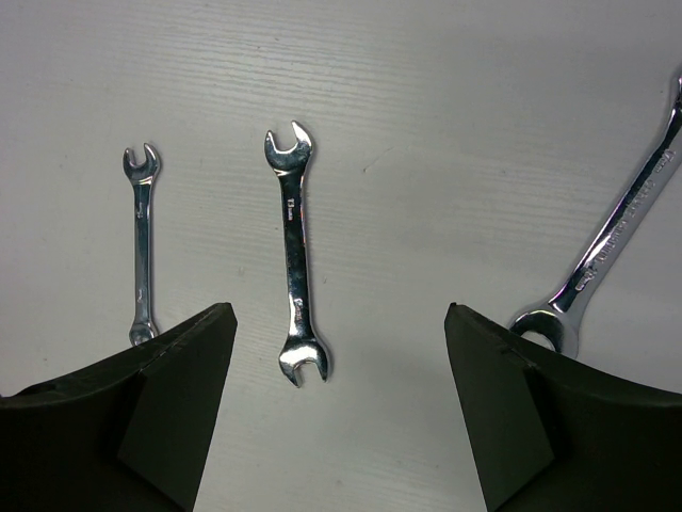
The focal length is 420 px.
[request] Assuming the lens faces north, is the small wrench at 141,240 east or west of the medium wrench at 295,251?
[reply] west
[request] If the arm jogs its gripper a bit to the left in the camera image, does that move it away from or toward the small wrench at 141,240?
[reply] toward
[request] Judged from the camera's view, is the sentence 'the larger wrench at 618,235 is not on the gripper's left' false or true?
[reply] true
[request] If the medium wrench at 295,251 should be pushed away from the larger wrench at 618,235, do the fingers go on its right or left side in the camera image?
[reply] right
